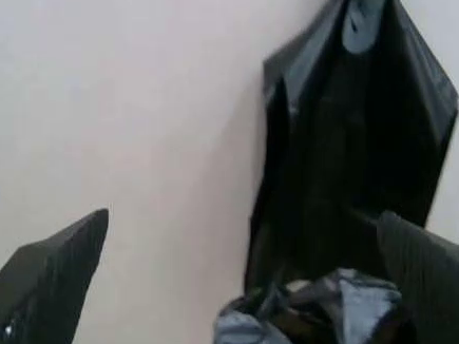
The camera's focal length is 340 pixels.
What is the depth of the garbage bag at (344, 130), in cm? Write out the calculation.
True size ≈ 25.5 cm
Opposite edges: (267, 123), (449, 140)
Size in pixels = sqrt((449 - 267)^2 + (140 - 123)^2) = 183 px
Distance from the camera = focal length * true size / size in pixels = 340 * 25.5 / 183 = 47.4 cm
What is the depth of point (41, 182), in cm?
54.0
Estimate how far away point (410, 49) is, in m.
0.447
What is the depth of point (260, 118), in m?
0.520
